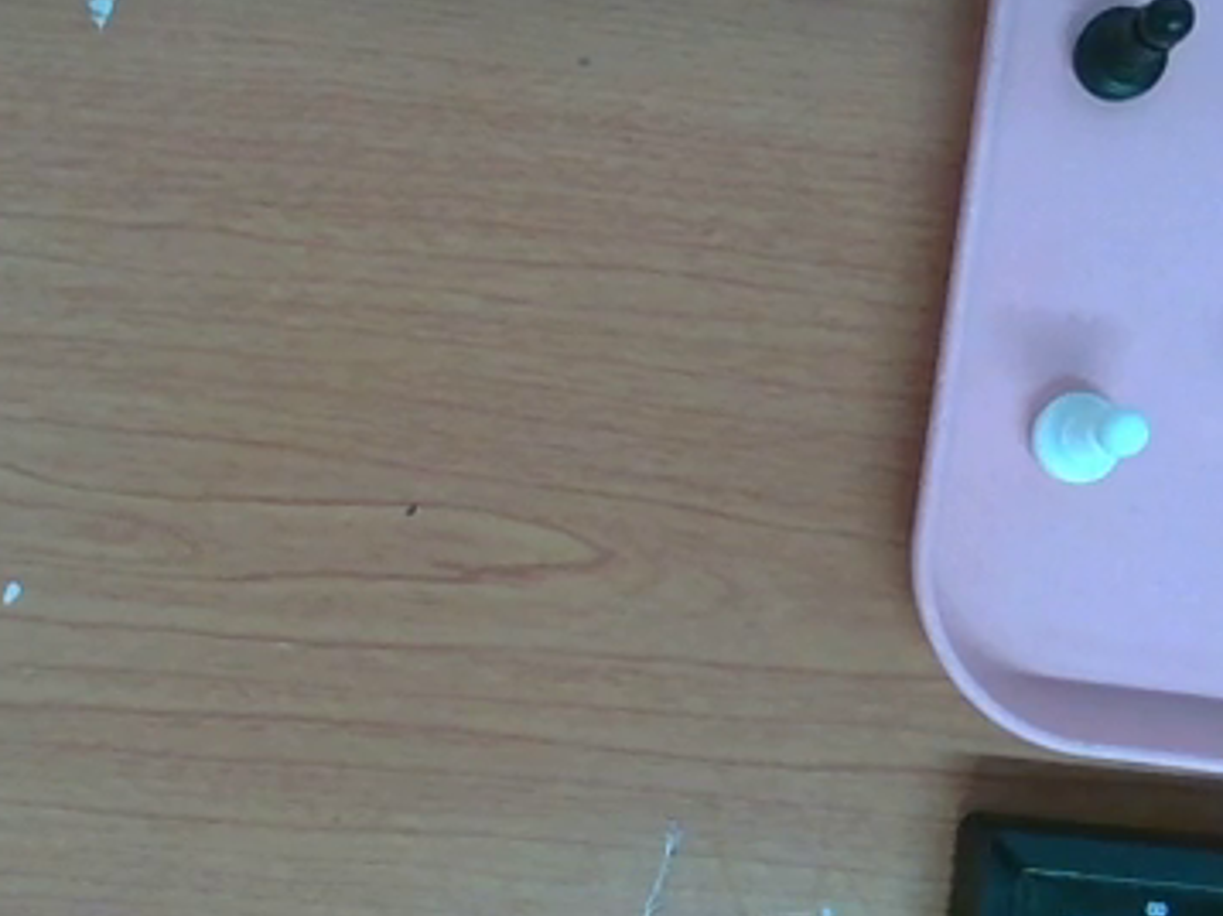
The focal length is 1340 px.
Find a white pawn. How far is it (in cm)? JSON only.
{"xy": [1077, 439], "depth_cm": 23.2}
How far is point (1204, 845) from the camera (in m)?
0.236
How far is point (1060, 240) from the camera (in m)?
0.236
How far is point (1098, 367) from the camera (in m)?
0.238
